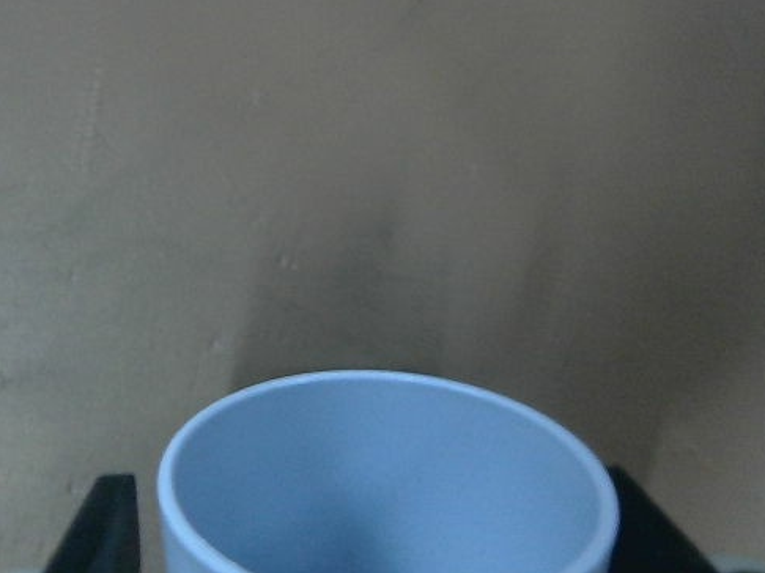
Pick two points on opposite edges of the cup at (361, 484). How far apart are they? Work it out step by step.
True span ≈ 8.9 cm
Edge pixels: (158, 484), (611, 484)
Apparent span = 611 - 158 = 453 px
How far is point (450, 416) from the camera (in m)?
0.163
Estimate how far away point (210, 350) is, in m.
0.172
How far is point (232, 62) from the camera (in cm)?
16.5
